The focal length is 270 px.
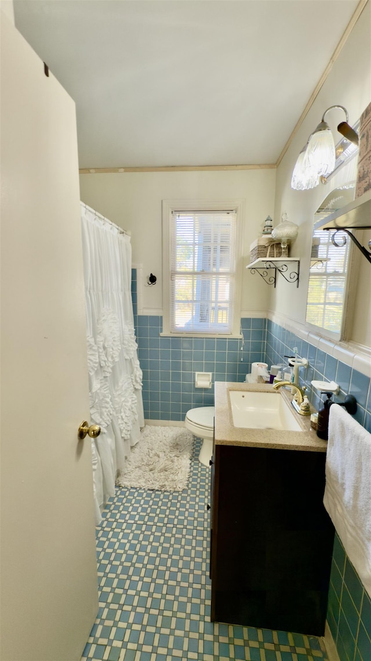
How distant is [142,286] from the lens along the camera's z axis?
264 cm

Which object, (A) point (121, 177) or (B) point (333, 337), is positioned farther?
(A) point (121, 177)

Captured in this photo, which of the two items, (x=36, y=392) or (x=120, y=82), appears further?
(x=120, y=82)

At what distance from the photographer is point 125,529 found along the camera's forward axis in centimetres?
167

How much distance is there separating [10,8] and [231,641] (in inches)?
89.9

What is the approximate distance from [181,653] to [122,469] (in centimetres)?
115

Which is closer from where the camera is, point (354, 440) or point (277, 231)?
point (354, 440)

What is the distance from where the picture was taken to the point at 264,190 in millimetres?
2420

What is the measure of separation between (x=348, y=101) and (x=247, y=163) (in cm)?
134

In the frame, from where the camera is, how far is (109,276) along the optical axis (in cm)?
198

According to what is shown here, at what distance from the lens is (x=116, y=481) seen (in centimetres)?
205

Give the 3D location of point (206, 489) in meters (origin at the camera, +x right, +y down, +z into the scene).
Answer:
(0.15, 1.18, 2.01)

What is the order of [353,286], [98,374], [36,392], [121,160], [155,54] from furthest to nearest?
[121,160] > [98,374] > [155,54] > [353,286] > [36,392]

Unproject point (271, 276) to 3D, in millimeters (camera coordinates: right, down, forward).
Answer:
(775, -486, 2453)

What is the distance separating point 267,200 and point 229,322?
114 centimetres

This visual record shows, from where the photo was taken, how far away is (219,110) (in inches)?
65.6

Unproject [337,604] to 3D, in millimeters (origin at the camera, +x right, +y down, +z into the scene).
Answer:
(596, 1076, 1063)

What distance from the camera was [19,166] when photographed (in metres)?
0.62

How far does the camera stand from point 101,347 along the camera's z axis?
1748mm

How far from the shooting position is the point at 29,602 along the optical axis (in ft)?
2.28

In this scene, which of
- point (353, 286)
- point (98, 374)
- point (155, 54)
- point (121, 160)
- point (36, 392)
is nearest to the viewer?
point (36, 392)

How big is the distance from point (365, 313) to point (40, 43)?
1.83m

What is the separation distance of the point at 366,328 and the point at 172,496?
170 centimetres
